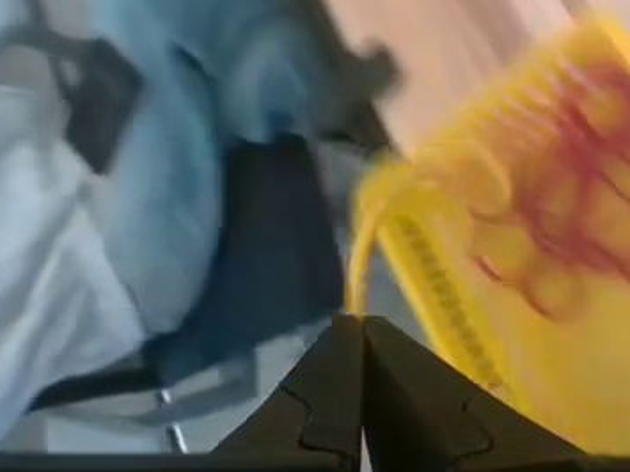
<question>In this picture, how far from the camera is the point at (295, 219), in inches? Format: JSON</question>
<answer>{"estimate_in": 28.4}</answer>
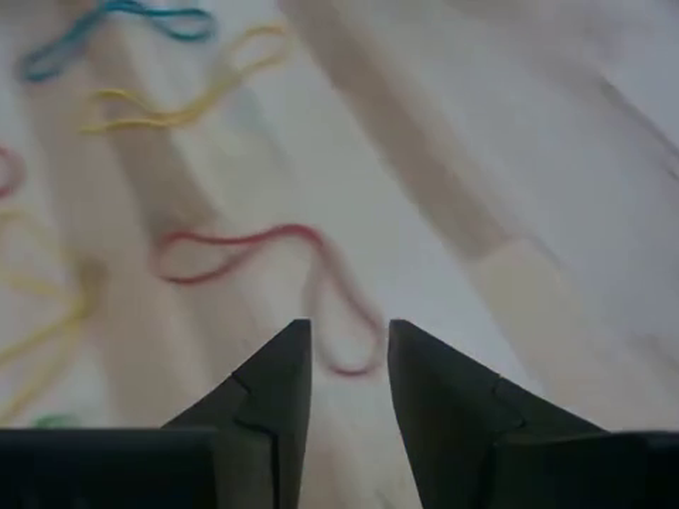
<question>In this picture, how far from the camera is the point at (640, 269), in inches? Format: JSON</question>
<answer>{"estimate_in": 8.7}</answer>
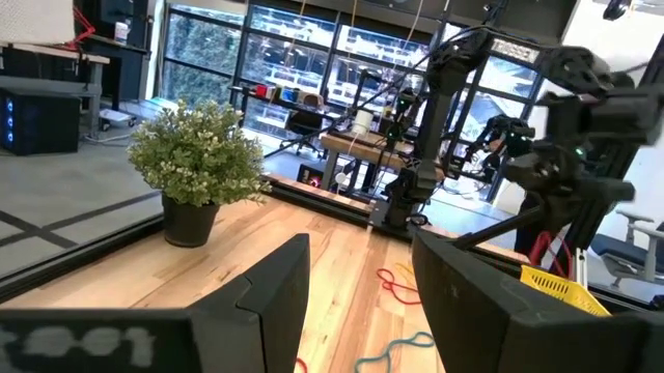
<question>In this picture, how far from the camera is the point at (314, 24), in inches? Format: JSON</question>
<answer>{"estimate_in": 165.0}</answer>
